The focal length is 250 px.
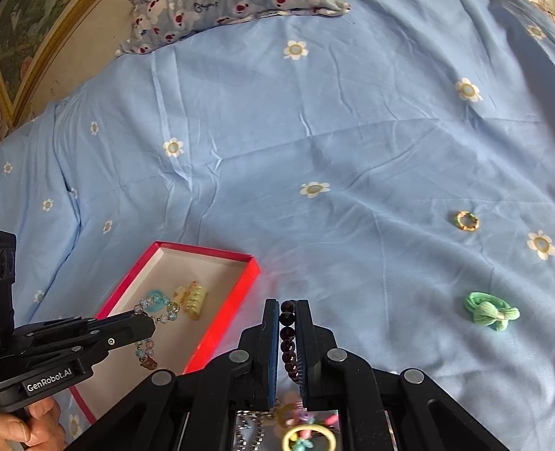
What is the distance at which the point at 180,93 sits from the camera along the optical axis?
0.48 m

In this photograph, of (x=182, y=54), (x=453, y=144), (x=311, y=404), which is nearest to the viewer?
(x=311, y=404)

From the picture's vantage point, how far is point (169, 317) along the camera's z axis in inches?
11.50

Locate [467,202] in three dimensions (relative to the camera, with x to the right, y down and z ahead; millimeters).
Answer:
(246, -34, 258)

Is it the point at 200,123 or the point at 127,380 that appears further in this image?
the point at 200,123

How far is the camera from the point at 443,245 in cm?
21.7

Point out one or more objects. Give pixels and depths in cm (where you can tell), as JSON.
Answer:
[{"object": "dark bead bracelet", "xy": [287, 335]}, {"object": "small gold ring", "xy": [465, 221]}, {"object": "green bow hair tie", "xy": [489, 312]}, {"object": "box", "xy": [234, 300], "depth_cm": 26.3}, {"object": "metal chain", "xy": [247, 437]}, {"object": "blue flowered bedsheet", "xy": [319, 144], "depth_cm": 41.6}]

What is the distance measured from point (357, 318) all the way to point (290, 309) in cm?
12.6

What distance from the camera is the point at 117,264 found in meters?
0.45

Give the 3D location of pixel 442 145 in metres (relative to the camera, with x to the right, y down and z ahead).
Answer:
(0.255, -0.130, 0.317)

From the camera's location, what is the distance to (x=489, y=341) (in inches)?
5.35

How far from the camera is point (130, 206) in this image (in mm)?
577

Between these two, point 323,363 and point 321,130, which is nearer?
point 323,363

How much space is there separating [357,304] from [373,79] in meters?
0.38

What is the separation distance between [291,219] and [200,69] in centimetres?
40.0

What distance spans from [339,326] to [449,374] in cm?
11.2

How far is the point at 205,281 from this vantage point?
32.4 cm

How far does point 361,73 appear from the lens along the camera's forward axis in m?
0.37
